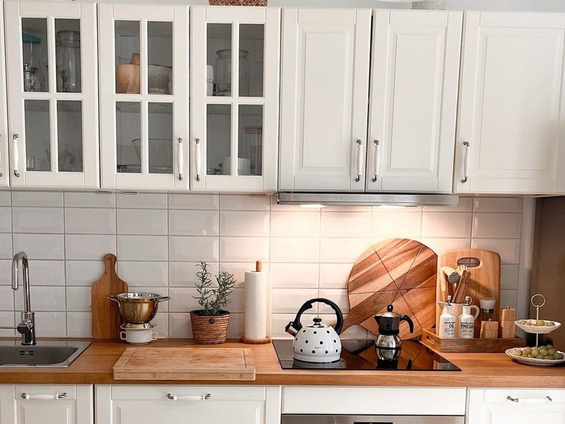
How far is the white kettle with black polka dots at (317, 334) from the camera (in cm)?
233.6
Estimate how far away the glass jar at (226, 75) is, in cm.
232.6
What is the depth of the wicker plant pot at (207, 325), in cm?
260.5
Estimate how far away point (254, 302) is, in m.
2.660
